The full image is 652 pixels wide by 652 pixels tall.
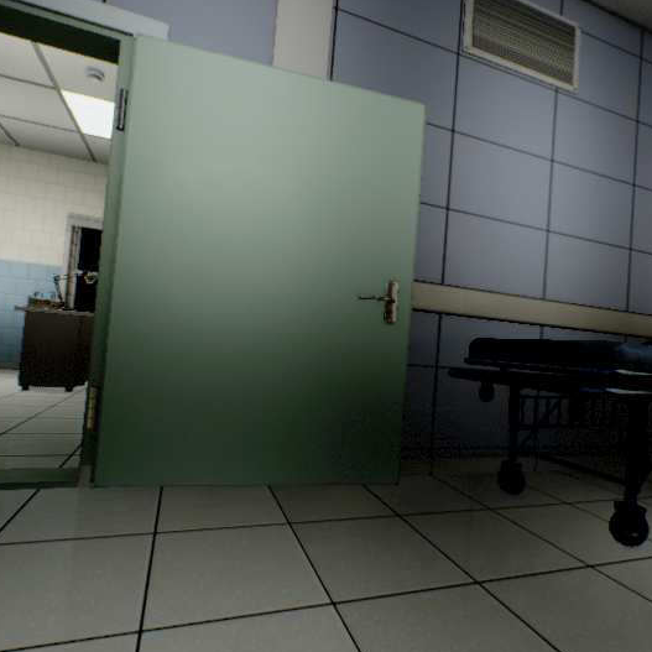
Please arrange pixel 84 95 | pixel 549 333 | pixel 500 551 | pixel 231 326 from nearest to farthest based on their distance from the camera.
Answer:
pixel 500 551, pixel 231 326, pixel 549 333, pixel 84 95

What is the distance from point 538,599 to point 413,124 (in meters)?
2.13

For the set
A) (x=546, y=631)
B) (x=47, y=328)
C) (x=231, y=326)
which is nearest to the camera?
(x=546, y=631)

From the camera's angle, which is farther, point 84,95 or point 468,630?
point 84,95

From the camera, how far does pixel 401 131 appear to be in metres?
2.11

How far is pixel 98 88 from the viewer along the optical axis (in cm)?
429

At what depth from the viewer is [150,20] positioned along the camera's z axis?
188 centimetres

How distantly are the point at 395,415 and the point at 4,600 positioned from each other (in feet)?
5.29

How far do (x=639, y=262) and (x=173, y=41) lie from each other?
3.42 metres

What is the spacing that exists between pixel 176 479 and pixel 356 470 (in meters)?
0.87

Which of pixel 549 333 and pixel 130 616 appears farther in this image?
pixel 549 333

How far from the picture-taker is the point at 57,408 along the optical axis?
3.35m

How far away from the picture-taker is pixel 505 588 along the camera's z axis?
1.25 meters

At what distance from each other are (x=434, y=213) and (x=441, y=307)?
578mm

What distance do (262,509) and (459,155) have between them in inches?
90.7

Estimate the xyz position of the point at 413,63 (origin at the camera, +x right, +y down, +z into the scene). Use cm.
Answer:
(52, -157, 240)

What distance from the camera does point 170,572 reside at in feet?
3.89

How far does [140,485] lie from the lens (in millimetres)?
1742

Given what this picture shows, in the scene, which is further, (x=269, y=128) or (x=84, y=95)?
(x=84, y=95)

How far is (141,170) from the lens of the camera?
1782mm

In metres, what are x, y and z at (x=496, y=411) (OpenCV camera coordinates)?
(1.10, 0.55, 2.56)

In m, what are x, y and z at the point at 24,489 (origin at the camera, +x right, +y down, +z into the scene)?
(-1.31, 0.71, 1.69)

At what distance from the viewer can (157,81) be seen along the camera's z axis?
181cm
